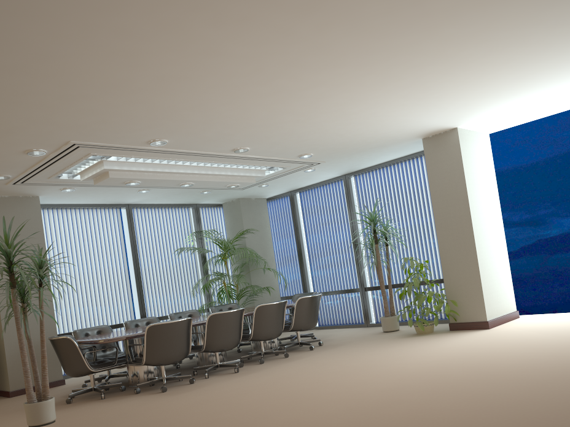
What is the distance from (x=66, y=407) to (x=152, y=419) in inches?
77.6

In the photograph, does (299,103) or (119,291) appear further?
(119,291)

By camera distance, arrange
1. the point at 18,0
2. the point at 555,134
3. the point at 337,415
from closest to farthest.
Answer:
the point at 18,0, the point at 337,415, the point at 555,134

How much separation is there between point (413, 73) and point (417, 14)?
1.34 metres

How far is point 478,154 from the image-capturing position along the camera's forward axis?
8.60 meters

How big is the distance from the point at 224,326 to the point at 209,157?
2411 millimetres

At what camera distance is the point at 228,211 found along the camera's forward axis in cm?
1204

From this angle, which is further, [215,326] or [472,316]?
[472,316]

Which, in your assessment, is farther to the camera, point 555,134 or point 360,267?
point 555,134

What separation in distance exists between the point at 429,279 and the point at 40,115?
271 inches

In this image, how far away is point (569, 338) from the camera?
6227 mm

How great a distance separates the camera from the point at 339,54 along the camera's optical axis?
193 inches

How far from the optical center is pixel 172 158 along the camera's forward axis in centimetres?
762

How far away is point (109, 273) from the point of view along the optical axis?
1011cm

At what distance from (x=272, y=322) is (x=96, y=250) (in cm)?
414

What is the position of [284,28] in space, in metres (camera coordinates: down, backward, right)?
(-1.40, -4.26, -0.01)

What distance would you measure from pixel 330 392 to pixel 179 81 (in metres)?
3.23

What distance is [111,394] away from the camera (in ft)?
22.5

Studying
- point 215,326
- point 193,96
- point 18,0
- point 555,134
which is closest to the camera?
point 18,0

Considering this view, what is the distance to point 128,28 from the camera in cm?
391

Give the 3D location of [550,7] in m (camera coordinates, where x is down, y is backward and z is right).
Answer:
(-1.67, -4.58, 2.16)

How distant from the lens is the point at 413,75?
5.71 meters

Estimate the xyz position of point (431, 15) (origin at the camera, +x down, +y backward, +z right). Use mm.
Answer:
(-1546, -4414, 1150)
